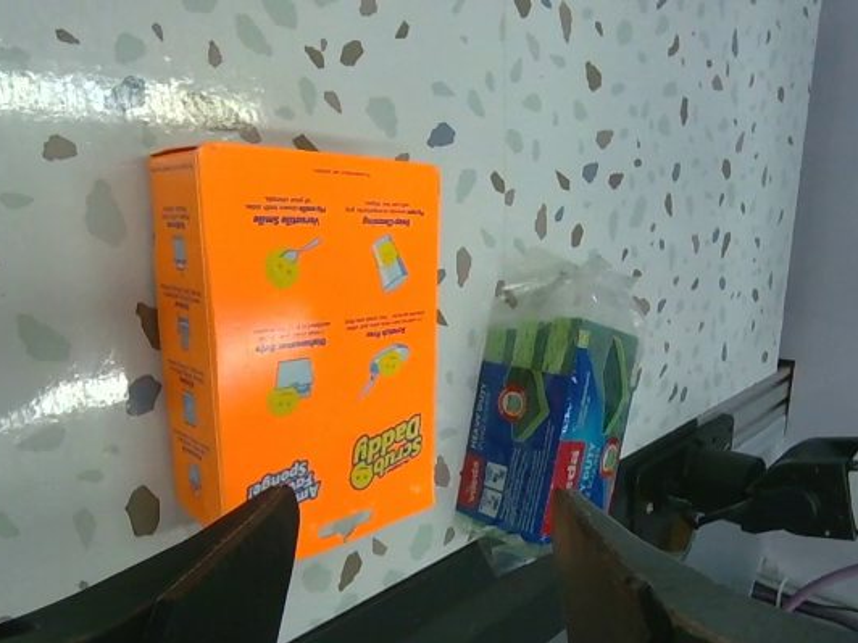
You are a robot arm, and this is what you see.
the orange pack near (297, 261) L/R of the jaws: left
gripper advance to level with the orange pack (cm): 9.8
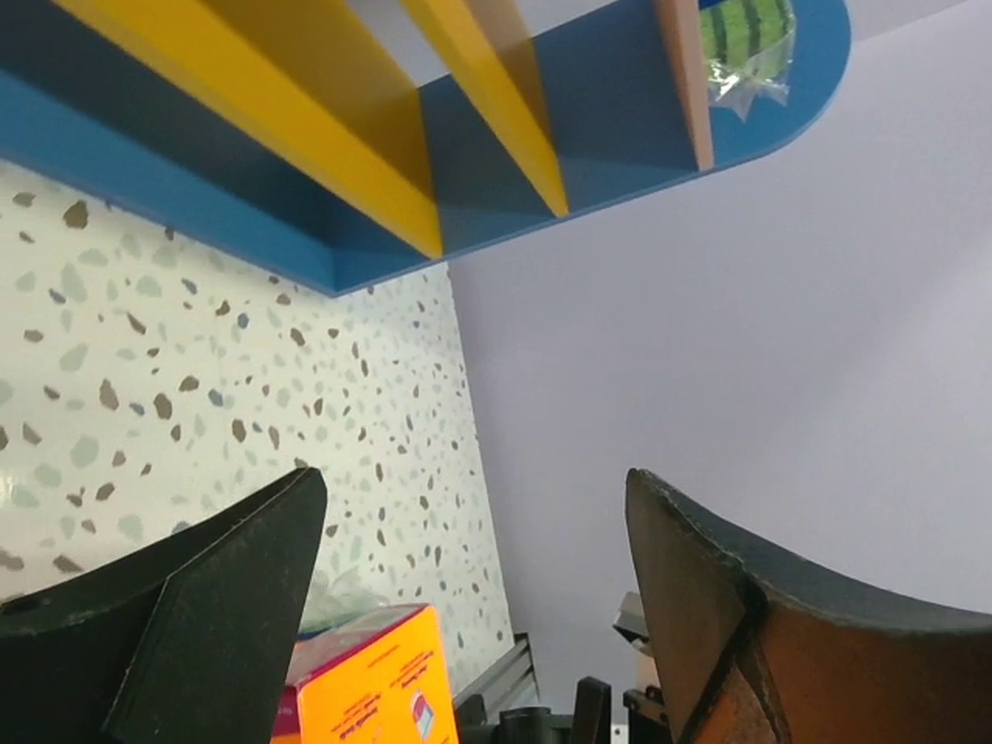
the orange pack L/R of the jaws: left
